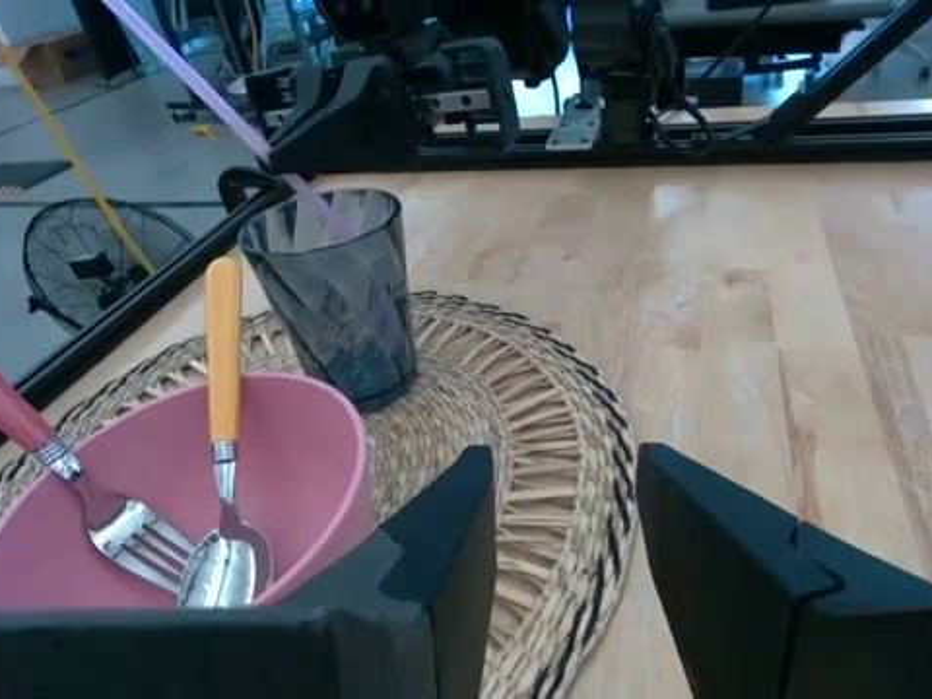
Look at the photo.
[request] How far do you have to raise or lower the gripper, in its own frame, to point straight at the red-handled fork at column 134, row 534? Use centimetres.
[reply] 12 centimetres down
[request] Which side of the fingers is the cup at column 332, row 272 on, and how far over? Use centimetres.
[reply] 10 centimetres to the left
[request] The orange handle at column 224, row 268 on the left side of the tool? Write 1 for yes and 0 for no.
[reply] 1
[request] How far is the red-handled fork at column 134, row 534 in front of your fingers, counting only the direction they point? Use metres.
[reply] roughly 0.14 metres
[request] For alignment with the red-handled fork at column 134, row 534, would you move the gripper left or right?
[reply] left
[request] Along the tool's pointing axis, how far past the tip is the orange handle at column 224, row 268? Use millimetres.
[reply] roughly 213 millimetres
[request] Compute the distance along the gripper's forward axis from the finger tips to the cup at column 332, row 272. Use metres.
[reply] roughly 0.22 metres
